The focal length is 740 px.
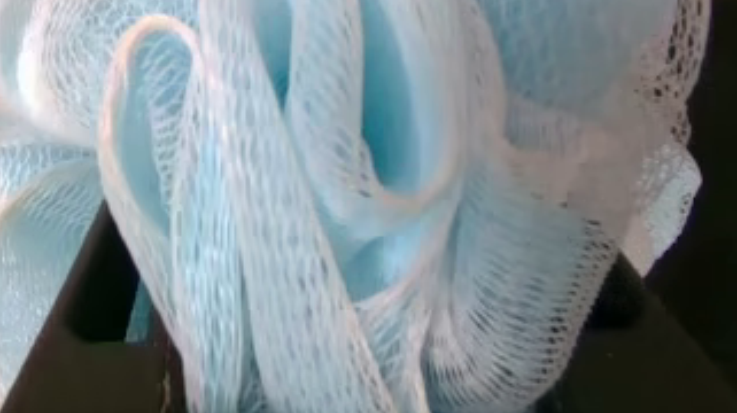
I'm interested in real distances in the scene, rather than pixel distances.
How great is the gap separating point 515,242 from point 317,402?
0.03 metres

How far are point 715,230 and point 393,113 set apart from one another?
229 millimetres

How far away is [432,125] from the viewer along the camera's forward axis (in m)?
0.07

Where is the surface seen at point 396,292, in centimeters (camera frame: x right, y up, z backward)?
(0.2, -0.8, -7.6)

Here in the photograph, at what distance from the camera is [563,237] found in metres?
0.08

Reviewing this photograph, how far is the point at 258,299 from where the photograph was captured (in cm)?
7.3

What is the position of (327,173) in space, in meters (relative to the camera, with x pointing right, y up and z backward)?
(-0.004, 0.003, -0.073)

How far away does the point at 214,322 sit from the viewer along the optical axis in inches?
2.94

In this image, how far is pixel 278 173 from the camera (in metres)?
0.07

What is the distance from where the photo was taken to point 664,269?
27.6 cm

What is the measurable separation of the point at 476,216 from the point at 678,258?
0.22 m

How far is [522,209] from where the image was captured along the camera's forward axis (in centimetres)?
7.8

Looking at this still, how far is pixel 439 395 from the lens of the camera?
0.260 feet

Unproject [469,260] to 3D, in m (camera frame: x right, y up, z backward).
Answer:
(0.010, -0.005, -0.078)

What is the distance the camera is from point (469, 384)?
8.0 cm
